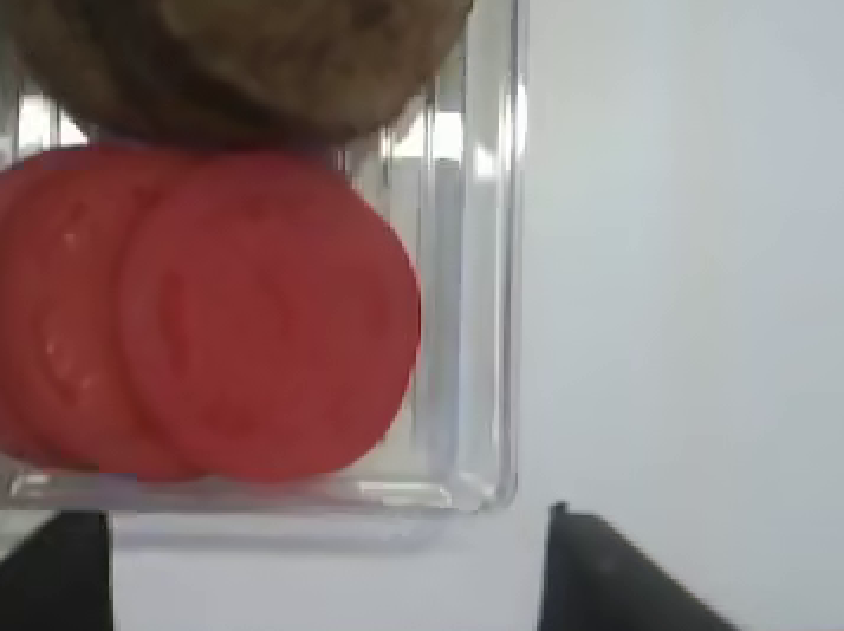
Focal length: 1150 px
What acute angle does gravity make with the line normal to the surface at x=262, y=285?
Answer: Approx. 29°
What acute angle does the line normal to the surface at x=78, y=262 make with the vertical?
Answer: Approx. 26°
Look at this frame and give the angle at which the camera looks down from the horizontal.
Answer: Approx. 82°
